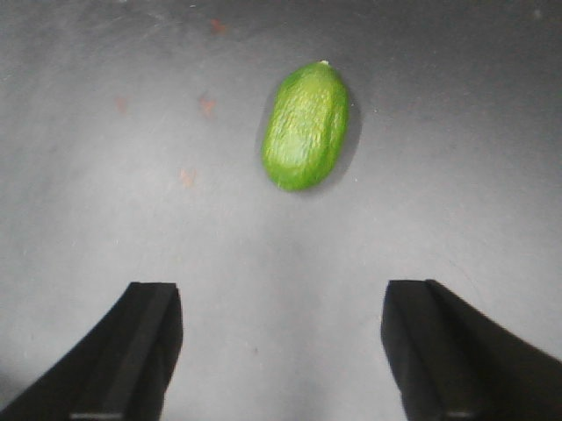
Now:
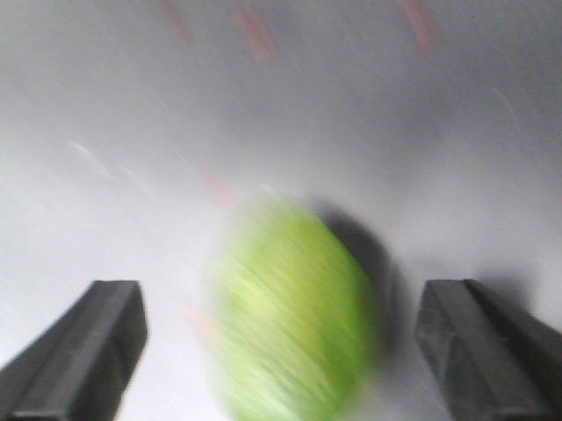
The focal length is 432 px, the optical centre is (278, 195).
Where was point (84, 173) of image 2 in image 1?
[128, 12]
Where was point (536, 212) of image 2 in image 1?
[385, 41]
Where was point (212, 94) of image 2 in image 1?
out of view
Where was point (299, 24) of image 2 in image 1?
out of view
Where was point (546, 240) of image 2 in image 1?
[388, 53]
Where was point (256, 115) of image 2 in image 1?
out of view
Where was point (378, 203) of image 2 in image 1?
[314, 35]
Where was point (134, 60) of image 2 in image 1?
out of view
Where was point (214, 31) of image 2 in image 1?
out of view
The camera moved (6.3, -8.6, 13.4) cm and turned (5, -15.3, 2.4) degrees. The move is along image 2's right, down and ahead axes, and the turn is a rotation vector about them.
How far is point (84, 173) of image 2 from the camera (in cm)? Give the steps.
Same point in image 1: (128, 12)
Lens distortion: small
Without the rotation = (128, 12) rotated by (-5, 15.3, -2.4) degrees = (246, 67)
Shift in x = 246 - 84 = 162 px
Pixels from centre = 246 - 278 = -32 px
Depth = (focal length * move right - pixels from centre * move ahead) / shift = (432 * 6.3 - (-32) * 13.4) / 162 = (2721.6 - (-428.8)) / 162 = 3150.4 / 162 = 19.4 cm
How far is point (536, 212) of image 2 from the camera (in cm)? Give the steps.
Same point in image 1: (385, 41)
Lens distortion: small
Without the rotation = (385, 41) rotated by (-5, 15.3, -2.4) degrees = (508, 61)
Shift in y = 61 - 212 = -151 px
Pixels from centre = 61 - 195 = -134 px
Depth = (focal length * move down - pixels from centre * move ahead) / shift = (432 * (-8.6) - (-134) * 13.4) / (-151) = (-3715.2 - (-1795.6)) / (-151) = -1919.6 / (-151) = 12.7 cm
